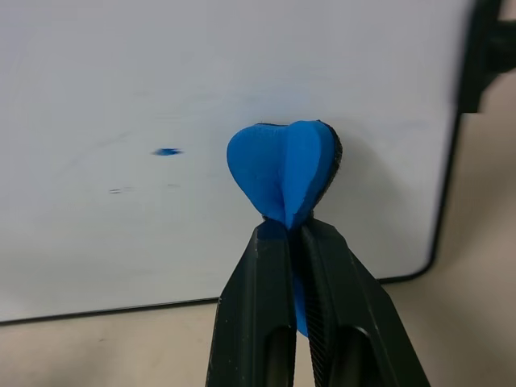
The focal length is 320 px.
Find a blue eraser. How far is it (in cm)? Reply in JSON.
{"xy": [282, 164], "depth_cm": 9.5}
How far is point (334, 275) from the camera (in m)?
0.068
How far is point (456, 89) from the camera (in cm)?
9.9
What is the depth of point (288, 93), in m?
0.098
